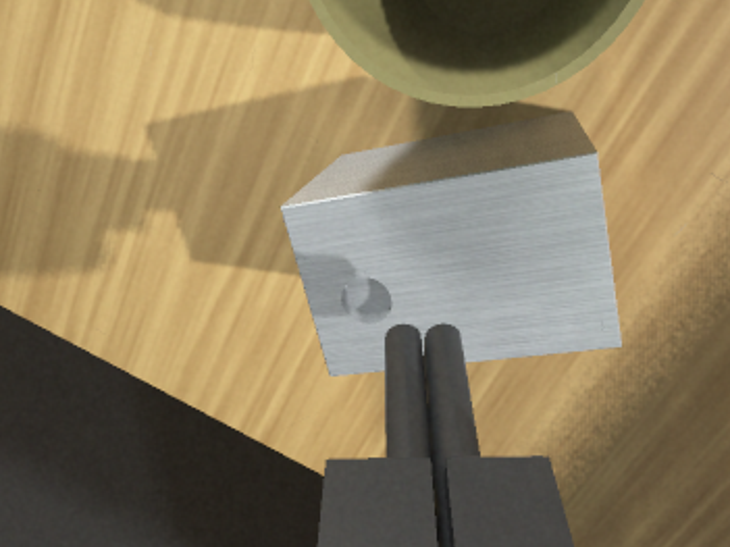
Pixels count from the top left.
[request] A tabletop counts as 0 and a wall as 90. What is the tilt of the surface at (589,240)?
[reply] 0 degrees
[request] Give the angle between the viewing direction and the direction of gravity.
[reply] 27 degrees
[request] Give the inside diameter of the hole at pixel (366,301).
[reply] 16 mm
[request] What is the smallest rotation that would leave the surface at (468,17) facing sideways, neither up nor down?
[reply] 89 degrees
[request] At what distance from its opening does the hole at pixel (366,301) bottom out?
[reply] 7 mm
